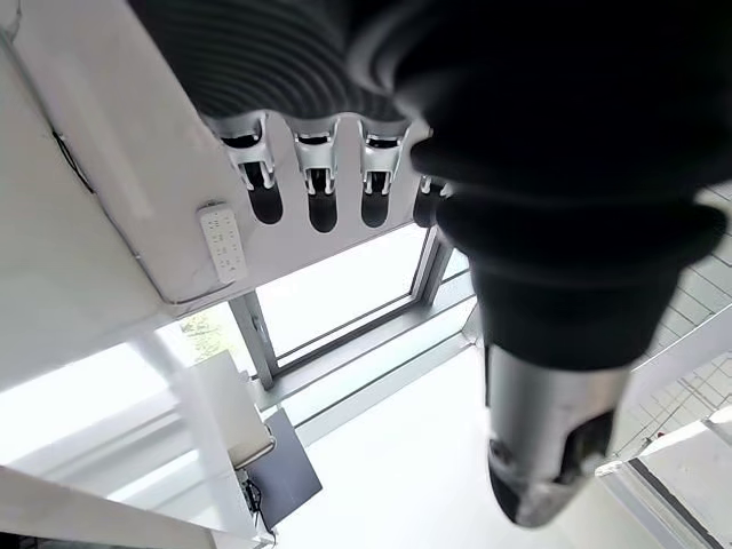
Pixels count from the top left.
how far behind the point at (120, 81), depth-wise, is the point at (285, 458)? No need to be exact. ~0.76 m
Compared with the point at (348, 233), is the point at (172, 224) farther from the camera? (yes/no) No
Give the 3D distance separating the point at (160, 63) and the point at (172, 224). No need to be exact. ~0.30 m
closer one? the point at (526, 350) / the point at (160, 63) The point at (526, 350)
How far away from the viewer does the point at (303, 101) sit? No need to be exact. ~0.07 m
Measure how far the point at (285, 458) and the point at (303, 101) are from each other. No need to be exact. ~1.40 m
